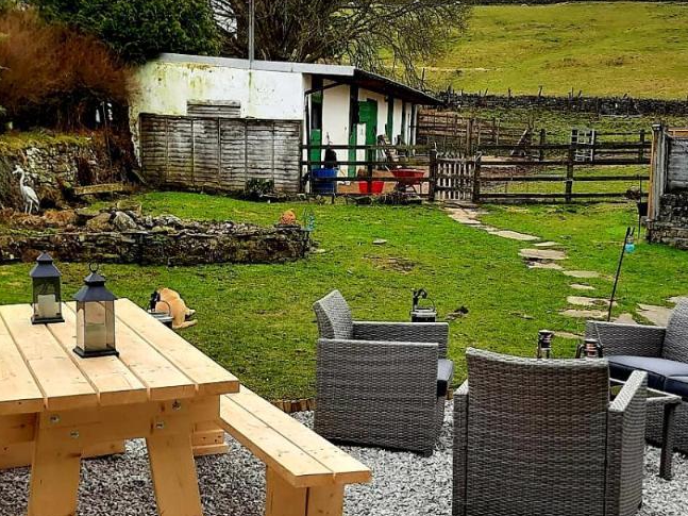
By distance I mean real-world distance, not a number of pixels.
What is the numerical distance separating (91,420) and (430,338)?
2.64m

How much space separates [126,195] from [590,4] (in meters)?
57.2

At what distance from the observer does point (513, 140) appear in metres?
31.7

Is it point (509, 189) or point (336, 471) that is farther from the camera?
point (509, 189)

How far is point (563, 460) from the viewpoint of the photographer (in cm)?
362

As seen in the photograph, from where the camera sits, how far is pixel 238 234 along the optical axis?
10.5 m

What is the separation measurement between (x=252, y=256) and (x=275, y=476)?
7169 mm

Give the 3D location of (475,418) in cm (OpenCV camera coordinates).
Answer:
(59, 72, 375)

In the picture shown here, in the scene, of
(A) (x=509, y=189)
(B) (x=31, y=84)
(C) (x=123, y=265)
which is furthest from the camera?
(A) (x=509, y=189)

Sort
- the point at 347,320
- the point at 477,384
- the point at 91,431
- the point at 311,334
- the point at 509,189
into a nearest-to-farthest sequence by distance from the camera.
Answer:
the point at 91,431 < the point at 477,384 < the point at 347,320 < the point at 311,334 < the point at 509,189

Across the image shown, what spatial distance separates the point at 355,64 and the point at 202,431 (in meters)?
23.6

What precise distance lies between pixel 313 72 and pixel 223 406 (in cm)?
1578

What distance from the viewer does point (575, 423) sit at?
3.58 metres

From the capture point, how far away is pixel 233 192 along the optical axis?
17547 millimetres

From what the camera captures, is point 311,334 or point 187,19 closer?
point 311,334

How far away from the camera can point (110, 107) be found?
17275 mm

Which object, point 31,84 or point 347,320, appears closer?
point 347,320

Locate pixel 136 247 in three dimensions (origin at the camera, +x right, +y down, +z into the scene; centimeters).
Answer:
(-253, -13, 1009)

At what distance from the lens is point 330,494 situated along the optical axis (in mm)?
3459

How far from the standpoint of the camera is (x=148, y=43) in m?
18.1

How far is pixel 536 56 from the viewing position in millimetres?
51671

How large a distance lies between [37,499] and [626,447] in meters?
2.43

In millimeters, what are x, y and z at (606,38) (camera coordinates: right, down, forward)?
(16727, -13964, 54435)
